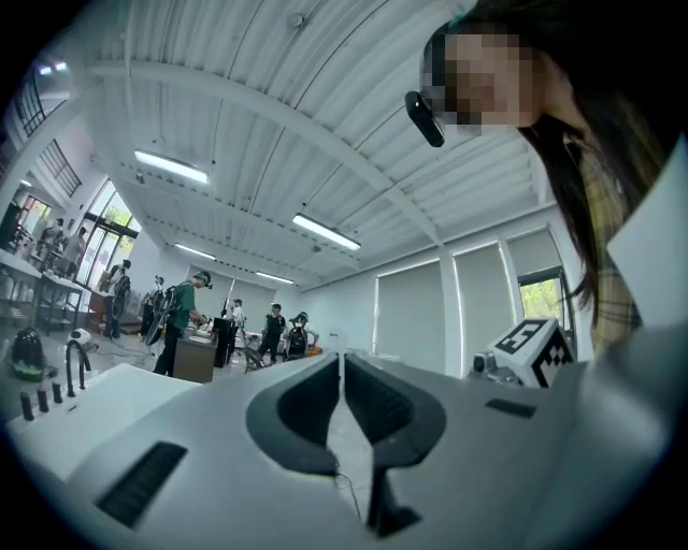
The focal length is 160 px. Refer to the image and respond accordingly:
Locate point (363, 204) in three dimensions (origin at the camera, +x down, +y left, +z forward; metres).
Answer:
(-0.999, -0.316, 2.176)

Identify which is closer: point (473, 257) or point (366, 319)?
point (473, 257)

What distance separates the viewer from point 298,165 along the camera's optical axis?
1.65m

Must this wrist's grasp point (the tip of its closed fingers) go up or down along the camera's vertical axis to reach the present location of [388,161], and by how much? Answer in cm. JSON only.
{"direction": "up", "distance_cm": 128.6}

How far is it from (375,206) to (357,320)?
8.597 feet

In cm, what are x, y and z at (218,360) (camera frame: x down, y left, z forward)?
(179.2, 256.0, 266.5)

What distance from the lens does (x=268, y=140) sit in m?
1.33

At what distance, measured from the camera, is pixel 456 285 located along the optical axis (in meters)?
2.28

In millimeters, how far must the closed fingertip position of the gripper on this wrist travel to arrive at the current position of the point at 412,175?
1992

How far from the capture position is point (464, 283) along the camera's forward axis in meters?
2.26

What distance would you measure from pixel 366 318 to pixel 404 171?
2.98 m

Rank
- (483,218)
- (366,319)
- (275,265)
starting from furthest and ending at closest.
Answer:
(275,265) > (366,319) > (483,218)

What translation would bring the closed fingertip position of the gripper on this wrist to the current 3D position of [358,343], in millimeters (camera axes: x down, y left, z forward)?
(1528, -382, 3439)

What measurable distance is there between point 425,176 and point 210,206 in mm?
3184

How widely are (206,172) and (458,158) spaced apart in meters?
2.79

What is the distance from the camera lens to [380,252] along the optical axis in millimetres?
3421

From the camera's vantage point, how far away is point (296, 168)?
1680 millimetres

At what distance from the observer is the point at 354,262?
374.0cm

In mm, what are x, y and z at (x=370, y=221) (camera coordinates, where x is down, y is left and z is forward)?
(-856, -463, 2512)

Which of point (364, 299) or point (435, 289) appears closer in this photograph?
point (435, 289)

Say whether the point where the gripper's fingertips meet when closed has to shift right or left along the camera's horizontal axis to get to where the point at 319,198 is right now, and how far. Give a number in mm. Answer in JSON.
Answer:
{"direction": "left", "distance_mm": 313}

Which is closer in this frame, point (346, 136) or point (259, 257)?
point (346, 136)

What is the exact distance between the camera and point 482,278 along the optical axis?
206.4 cm

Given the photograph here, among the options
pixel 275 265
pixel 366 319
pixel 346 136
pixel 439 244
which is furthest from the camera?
pixel 275 265

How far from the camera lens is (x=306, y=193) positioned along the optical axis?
2065 millimetres

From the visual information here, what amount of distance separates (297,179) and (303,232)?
1.21m

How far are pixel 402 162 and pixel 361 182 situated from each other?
1.745 feet
